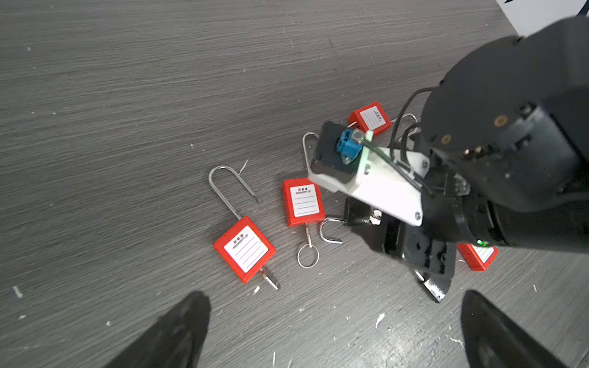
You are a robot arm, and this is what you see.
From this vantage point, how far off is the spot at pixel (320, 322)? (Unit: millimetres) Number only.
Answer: 274
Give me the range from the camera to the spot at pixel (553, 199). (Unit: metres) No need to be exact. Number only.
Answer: 0.10
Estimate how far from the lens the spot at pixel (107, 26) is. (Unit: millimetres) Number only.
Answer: 317
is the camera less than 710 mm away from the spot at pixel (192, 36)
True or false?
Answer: true
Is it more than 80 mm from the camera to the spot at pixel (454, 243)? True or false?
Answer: true
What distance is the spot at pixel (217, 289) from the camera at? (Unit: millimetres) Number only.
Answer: 265
